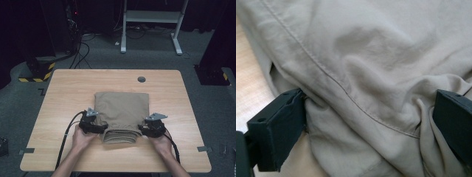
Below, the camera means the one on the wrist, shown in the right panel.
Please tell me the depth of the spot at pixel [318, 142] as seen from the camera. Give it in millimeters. about 85 millimeters
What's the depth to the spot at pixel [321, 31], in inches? about 4.0 inches
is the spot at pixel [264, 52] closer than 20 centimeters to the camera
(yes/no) yes
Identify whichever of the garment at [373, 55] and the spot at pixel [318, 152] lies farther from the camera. the garment at [373, 55]
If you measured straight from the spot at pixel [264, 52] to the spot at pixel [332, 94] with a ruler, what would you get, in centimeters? about 5.5 centimeters
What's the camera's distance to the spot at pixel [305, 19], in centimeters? about 10.8 centimeters
